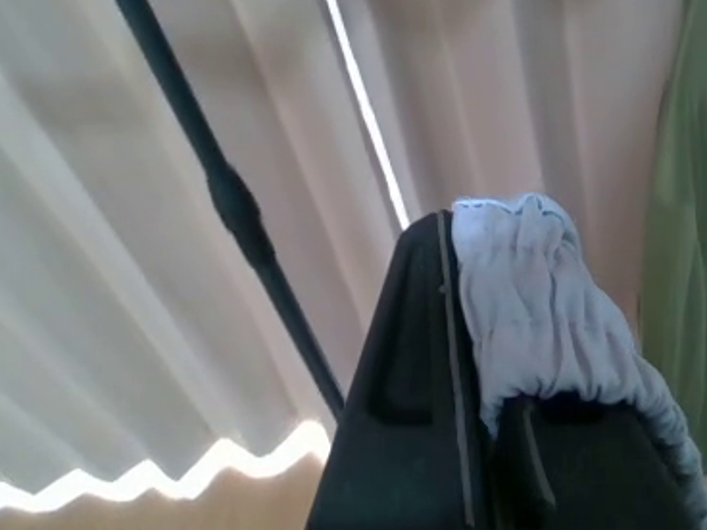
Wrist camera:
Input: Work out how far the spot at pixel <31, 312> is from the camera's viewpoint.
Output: 105.4 cm
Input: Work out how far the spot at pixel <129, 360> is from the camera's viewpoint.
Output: 114.0 cm
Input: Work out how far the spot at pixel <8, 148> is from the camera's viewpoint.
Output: 86.1 cm
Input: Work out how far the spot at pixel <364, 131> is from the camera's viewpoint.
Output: 84.4 cm
